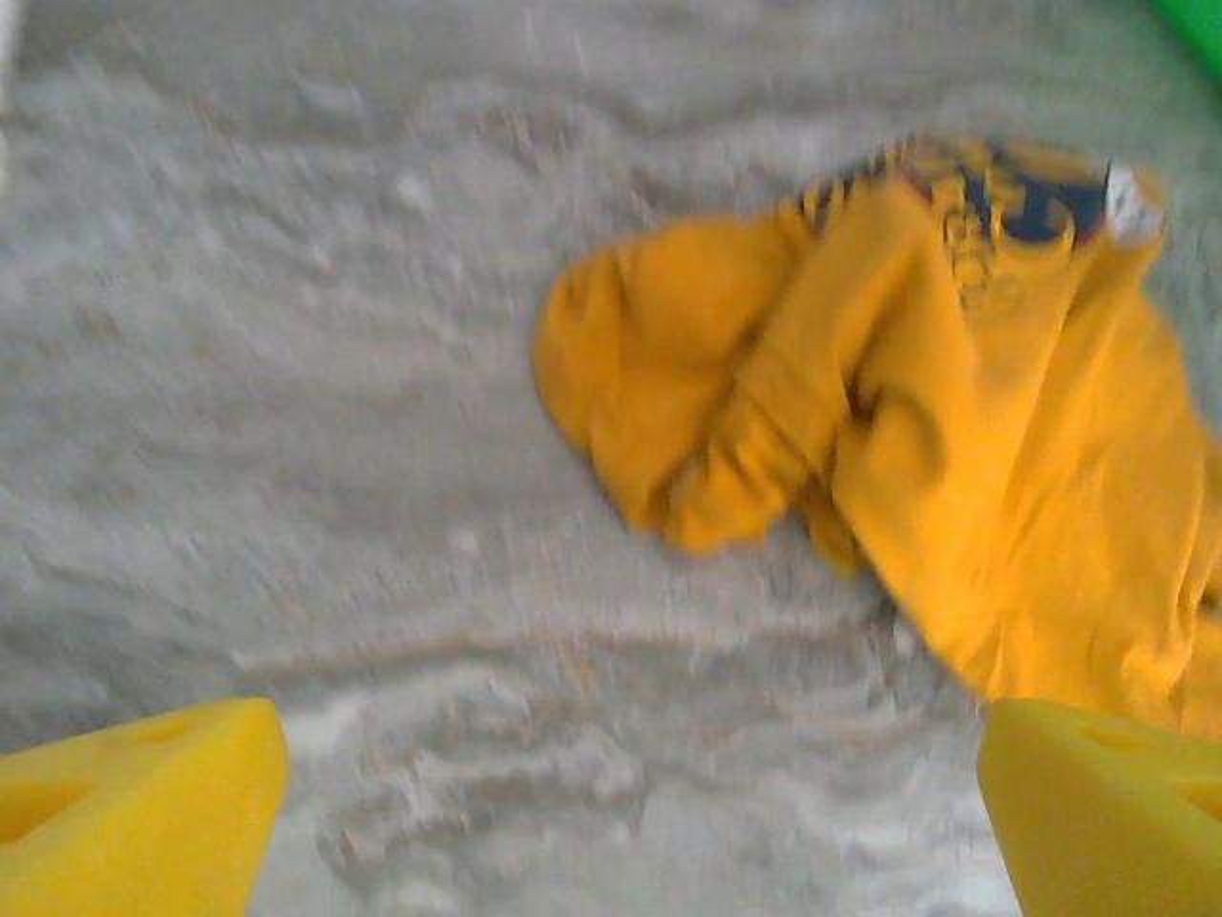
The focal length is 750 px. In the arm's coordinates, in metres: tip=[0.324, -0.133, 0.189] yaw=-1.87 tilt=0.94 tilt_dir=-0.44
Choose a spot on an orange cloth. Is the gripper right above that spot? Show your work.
Orange cloth: pixel (923, 354)
Going straight down, the gripper lands at: (533, 806)
Gap right in the picture ≈ 0.116 m
Gap up in the picture ≈ 0.134 m
Picture right, in the arm's axes = (cos(yaw), sin(yaw)) = (cos(-1.87), sin(-1.87)) = (-0.295, -0.956)
Picture up, in the arm's axes = (-sin(yaw), cos(yaw)) = (0.956, -0.295)
Move = gap right × picture right + gap up × picture up = 0.116 × (-0.295, -0.956) + 0.134 × (0.956, -0.295) = (0.094, -0.150) m
New position = tip + move = (0.324, -0.133) + (0.094, -0.150) = (0.418, -0.283) m
Distance to move = √(0.094² + (-0.150)²) = 0.177 m
Lined up (within 0.02 m)? 0.177 ≥ 0.02, so no
